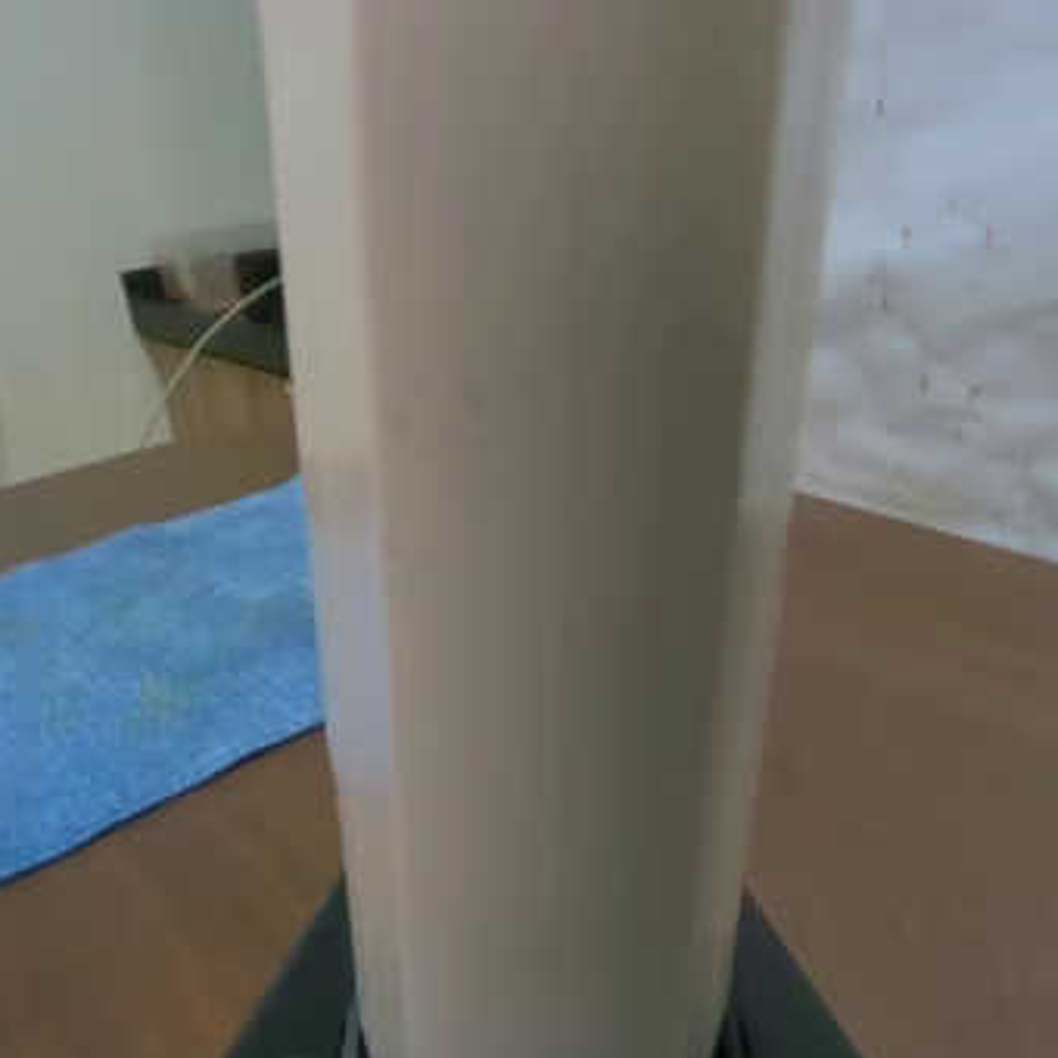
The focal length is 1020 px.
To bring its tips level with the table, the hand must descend 16.4 centimetres.
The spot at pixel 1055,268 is 13.6 centimetres above the table.
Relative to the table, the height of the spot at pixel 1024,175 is 17.6 centimetres.
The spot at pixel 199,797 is 0.0 centimetres above the table.
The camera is 23.7 centimetres above the table.
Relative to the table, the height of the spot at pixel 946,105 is 20.7 centimetres.
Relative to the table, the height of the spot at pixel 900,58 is 22.9 centimetres.
